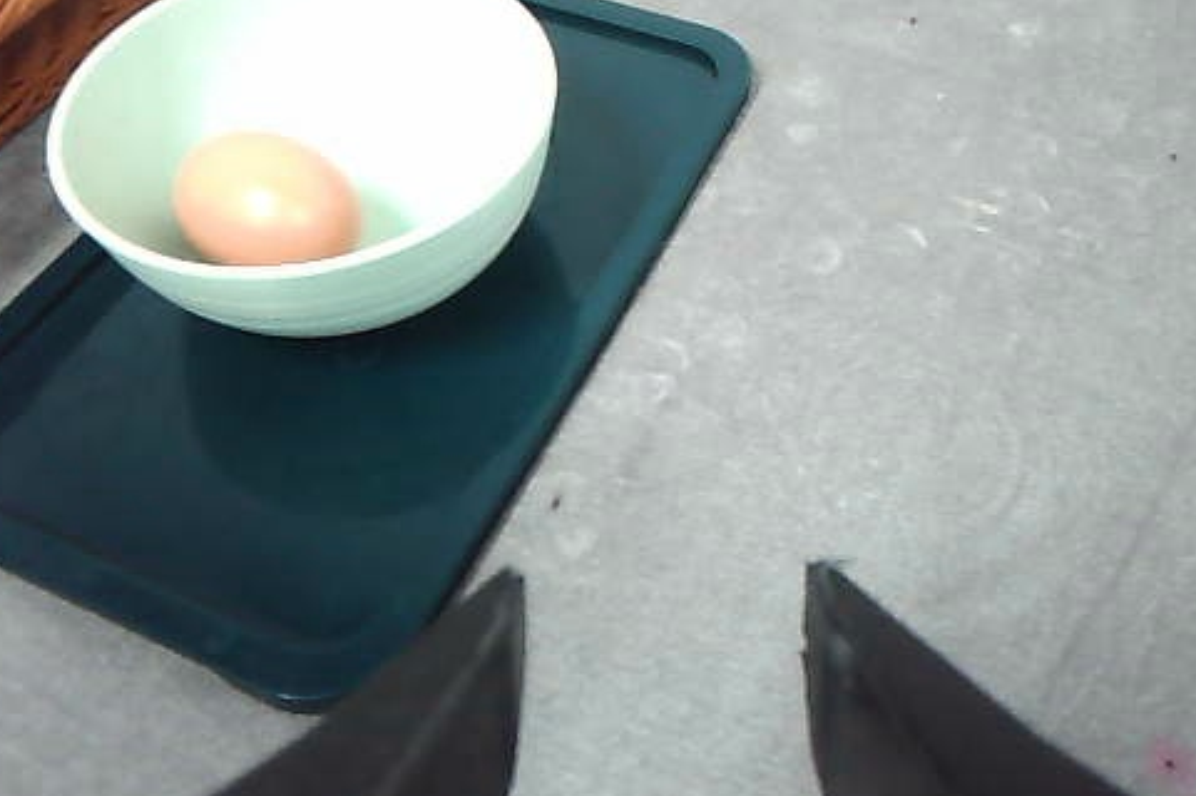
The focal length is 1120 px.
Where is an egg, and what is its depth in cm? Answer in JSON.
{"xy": [259, 200], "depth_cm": 30.2}
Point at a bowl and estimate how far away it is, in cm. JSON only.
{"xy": [399, 63], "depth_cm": 34.2}
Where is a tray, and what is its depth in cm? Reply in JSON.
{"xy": [272, 503], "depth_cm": 29.4}
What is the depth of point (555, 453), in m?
0.307
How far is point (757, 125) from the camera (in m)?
0.388
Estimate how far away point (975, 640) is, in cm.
27.4
